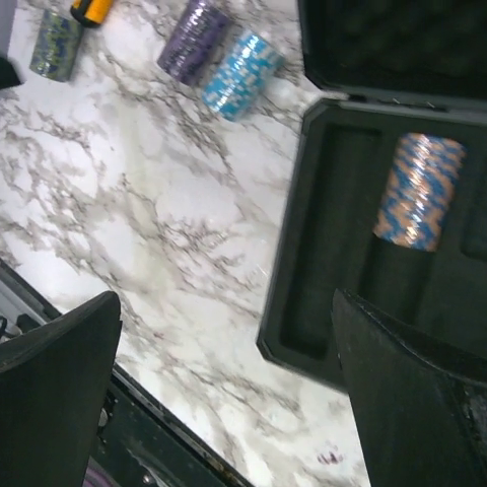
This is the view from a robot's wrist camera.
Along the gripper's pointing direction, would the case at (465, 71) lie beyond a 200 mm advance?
no
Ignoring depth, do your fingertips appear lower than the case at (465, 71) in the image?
yes
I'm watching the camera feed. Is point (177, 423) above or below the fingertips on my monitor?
below
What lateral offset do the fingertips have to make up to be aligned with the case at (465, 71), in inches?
right by 5.5
